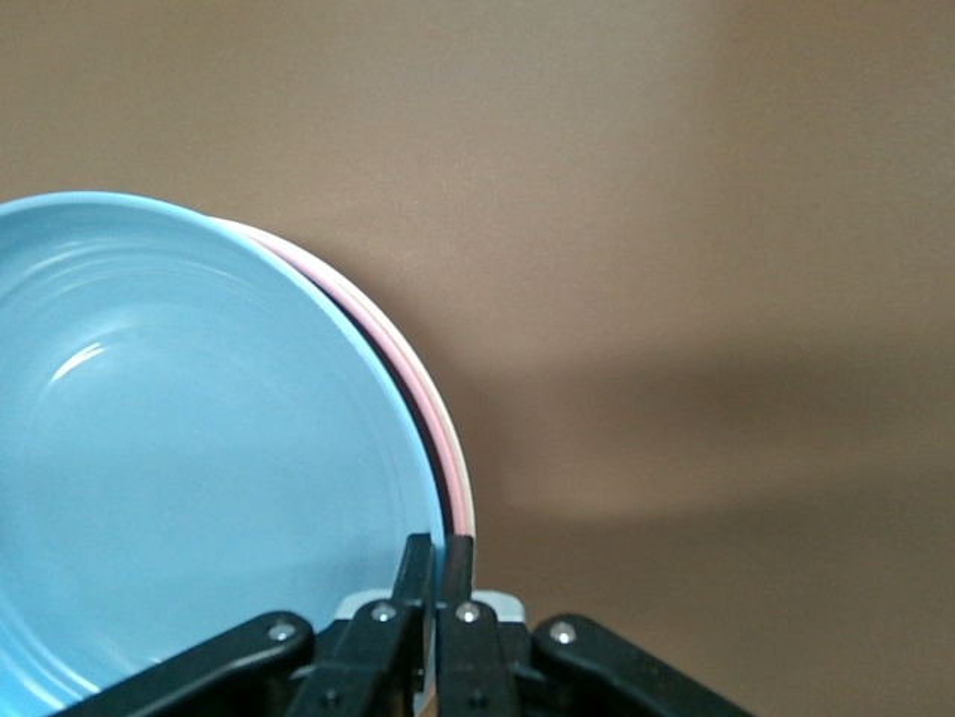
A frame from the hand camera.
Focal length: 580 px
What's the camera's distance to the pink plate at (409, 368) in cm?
Its depth is about 16.8 centimetres.
